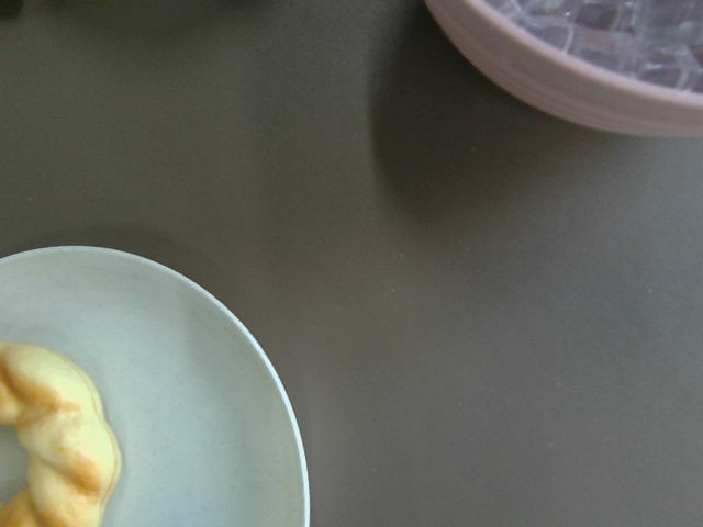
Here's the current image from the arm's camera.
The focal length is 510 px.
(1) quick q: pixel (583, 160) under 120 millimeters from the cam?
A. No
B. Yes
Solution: A.
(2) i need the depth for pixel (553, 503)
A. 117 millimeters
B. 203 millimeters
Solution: B.
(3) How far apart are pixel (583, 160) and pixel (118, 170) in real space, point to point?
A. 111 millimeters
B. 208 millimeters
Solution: B.
